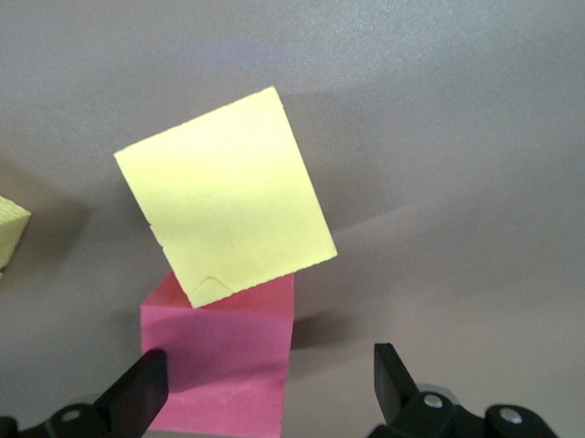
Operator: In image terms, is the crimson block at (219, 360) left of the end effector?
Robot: Yes.
